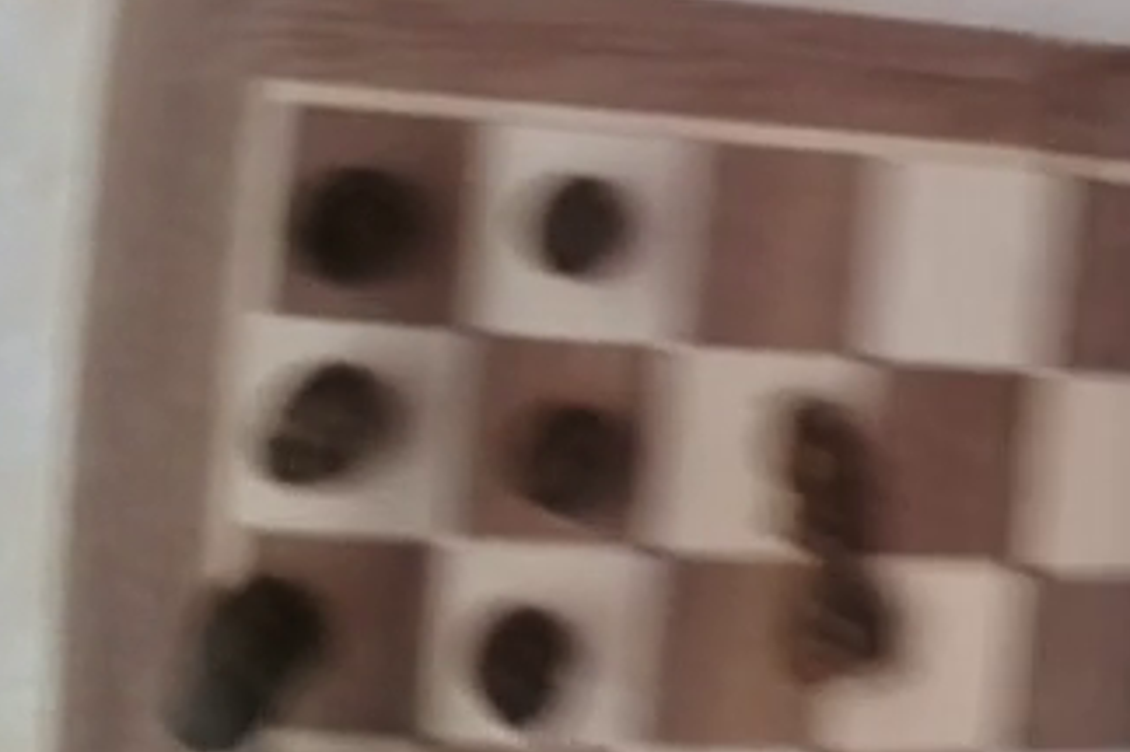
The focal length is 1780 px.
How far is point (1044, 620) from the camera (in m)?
0.271
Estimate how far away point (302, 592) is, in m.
0.250
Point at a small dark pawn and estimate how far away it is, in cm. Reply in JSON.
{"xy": [582, 218], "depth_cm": 25.3}
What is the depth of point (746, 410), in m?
0.263
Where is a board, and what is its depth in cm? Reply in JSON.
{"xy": [1096, 285], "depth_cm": 27.4}
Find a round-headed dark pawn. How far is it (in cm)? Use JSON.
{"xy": [530, 652], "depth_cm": 24.9}
